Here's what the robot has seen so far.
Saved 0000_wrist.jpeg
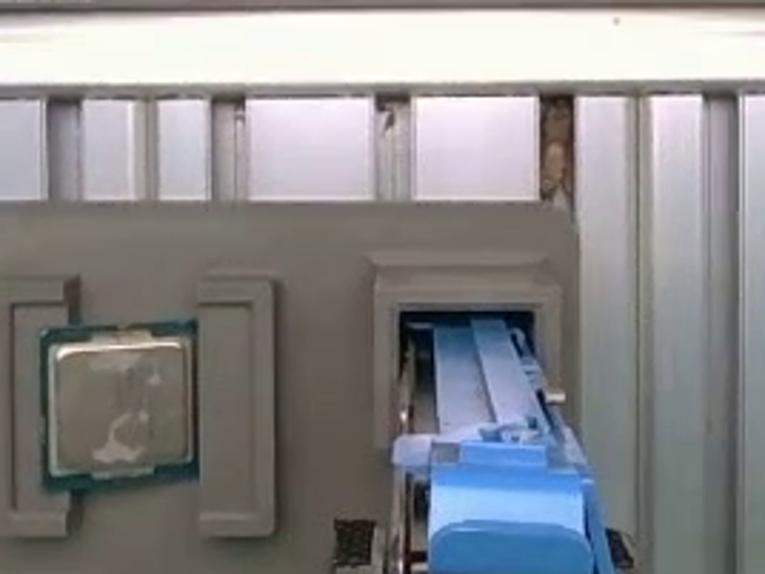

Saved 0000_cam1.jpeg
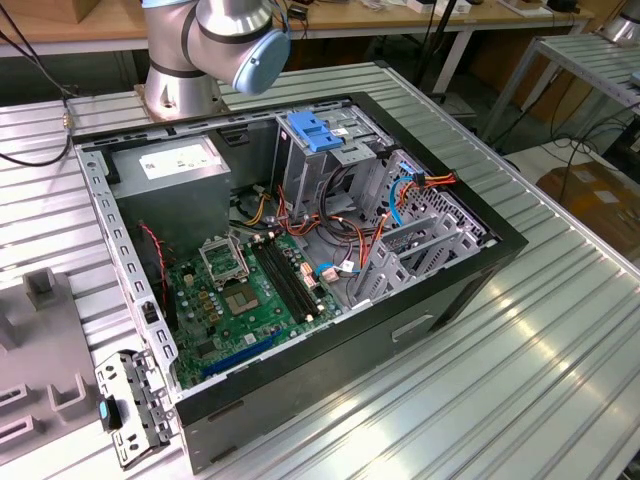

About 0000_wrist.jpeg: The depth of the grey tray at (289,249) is 10 inches.
